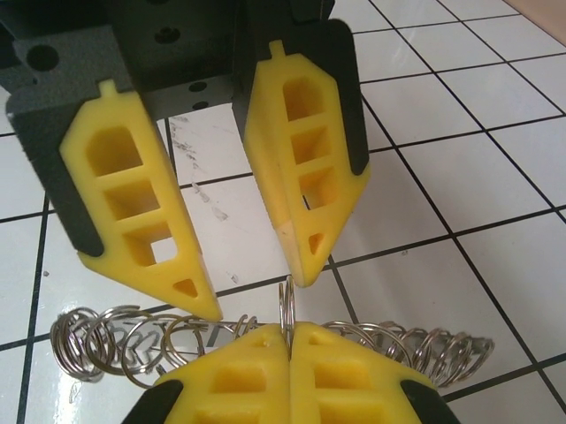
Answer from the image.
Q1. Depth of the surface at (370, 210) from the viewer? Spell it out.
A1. twenty-eight centimetres

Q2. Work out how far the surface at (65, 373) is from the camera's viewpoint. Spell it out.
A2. twenty centimetres

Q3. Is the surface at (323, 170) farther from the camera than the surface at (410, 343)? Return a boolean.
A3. false

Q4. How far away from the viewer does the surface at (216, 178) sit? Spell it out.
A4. twenty-nine centimetres

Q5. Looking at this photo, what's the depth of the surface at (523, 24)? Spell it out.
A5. forty-seven centimetres

